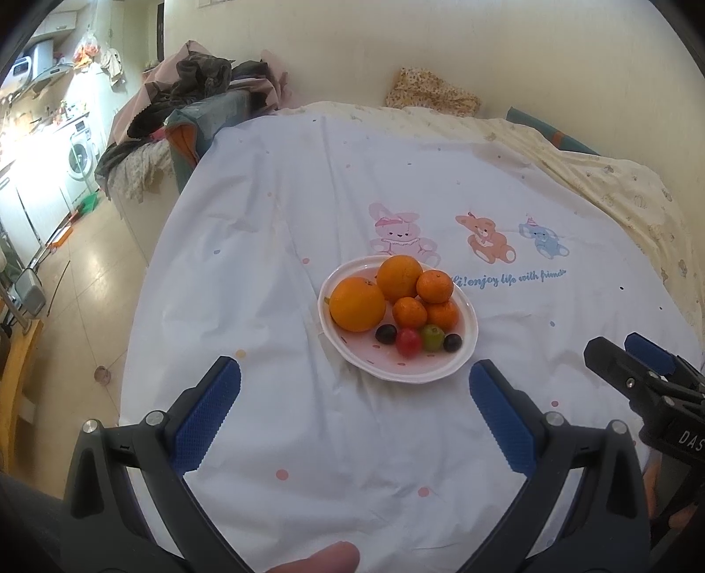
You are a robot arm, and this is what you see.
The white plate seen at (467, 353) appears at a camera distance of 27.8 centimetres.
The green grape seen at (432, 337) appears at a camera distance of 29.2 centimetres.
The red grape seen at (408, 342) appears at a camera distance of 28.7 centimetres.
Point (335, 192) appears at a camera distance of 49.1 centimetres.
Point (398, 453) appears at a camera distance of 21.4 centimetres.
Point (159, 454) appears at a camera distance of 4.6 centimetres.
